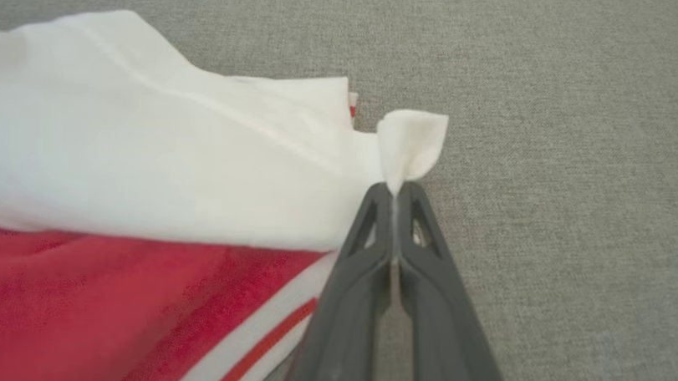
Identify the one closer to the camera: the surface at [466, 85] or the surface at [48, 16]. Tell me briefly.
Answer: The surface at [466, 85].
hey which is further back, the surface at [231, 312] or the surface at [556, 58]
Tell me briefly.
Answer: The surface at [556, 58] sits farther back.
Can you measure the surface at [466, 85] to the surface at [556, 58]? Tell me briefly.
Answer: Looks like 0.050 m.
Is the surface at [604, 104] more than 0.22 m from where the picture was taken? Write 1 for yes and 0 for no.
Answer: 0
What distance is the surface at [394, 3] from the camera at? Tell me briefly.
Answer: I'd say 0.194 m.
Say how far the surface at [375, 73] is from the surface at [604, 104]. Tell me briefly.
Answer: 0.097 m or so.
Work out how far the surface at [375, 73] is from the camera's viewpoint. Tell me briefly.
Answer: Roughly 0.166 m.
Using depth, how far is the surface at [48, 16] from the surface at [231, 312]? Tell me briefly.
Answer: The distance is about 0.168 m.
